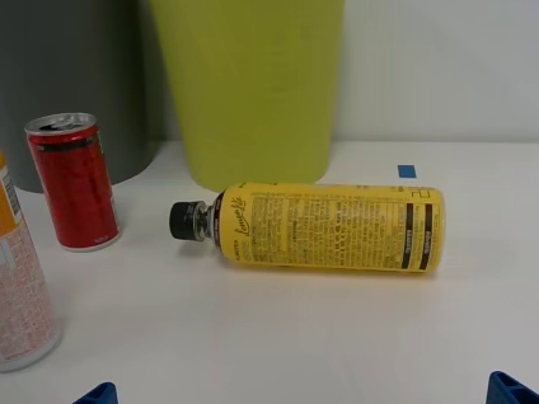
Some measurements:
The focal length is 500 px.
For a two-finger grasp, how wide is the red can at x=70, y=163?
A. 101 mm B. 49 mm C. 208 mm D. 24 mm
B
